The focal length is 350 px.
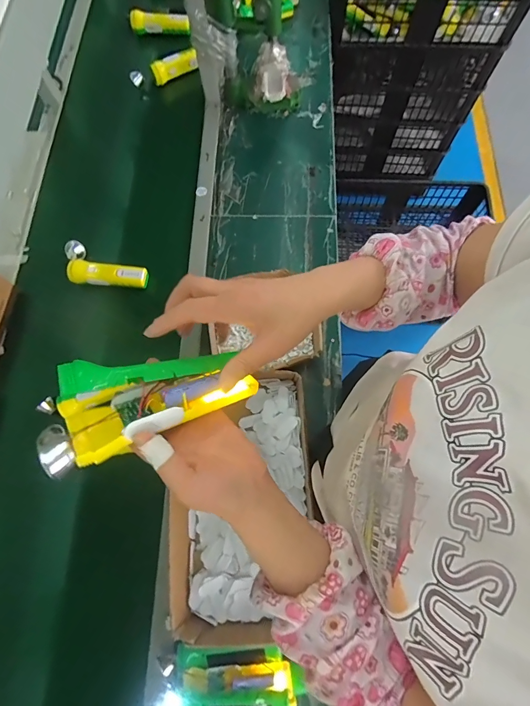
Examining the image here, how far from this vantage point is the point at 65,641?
1066 mm

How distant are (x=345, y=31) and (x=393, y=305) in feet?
3.916

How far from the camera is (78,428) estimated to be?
28.5cm

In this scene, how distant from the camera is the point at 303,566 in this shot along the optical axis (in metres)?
0.295

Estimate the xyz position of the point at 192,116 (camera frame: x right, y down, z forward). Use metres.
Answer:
(-0.223, -0.731, 1.071)

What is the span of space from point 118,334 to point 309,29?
1.038 m

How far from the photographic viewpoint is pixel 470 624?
0.191 meters

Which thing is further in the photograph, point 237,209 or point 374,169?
point 374,169

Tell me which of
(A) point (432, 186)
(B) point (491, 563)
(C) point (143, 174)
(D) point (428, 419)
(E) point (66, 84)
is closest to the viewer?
(B) point (491, 563)

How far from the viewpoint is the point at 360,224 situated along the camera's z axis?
1.384 meters

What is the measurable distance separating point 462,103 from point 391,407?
152.9cm

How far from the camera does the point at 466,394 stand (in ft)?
0.777

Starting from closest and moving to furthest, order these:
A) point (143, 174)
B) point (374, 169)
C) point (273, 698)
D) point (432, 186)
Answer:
point (273, 698) → point (143, 174) → point (432, 186) → point (374, 169)

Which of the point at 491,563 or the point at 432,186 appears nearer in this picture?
the point at 491,563

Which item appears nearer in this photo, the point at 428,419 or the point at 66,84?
the point at 428,419

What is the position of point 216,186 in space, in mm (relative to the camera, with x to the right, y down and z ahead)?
(-120, -411, 854)

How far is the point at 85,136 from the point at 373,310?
1130mm

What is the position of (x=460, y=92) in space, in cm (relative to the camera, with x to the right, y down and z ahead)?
(71.1, -94.9, 125.9)

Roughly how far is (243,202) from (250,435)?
0.551 metres

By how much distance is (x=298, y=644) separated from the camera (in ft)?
0.976

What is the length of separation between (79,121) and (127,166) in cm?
16.2

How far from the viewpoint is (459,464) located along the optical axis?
0.752ft

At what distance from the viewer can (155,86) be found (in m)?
1.011
